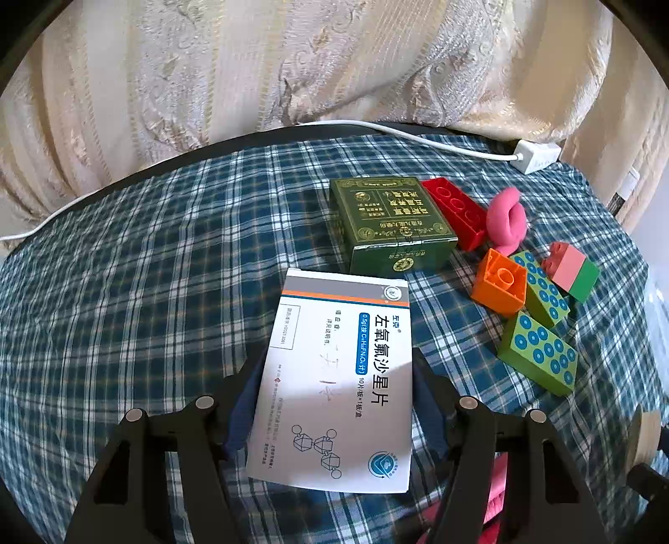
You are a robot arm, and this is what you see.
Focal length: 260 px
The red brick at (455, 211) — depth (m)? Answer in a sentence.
The red brick at (455, 211) sits 0.17m from the camera.
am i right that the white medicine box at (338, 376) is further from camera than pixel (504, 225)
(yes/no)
no
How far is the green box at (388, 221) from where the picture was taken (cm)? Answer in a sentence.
The green box at (388, 221) is at a depth of 14cm.
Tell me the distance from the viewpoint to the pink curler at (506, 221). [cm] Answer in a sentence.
The depth of the pink curler at (506, 221) is 14cm.
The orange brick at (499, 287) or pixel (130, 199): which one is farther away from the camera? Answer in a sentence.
Looking at the orange brick at (499, 287) and pixel (130, 199), the one further back is pixel (130, 199).
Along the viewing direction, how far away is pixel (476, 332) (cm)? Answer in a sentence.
Pixel (476, 332) is at a depth of 14cm.
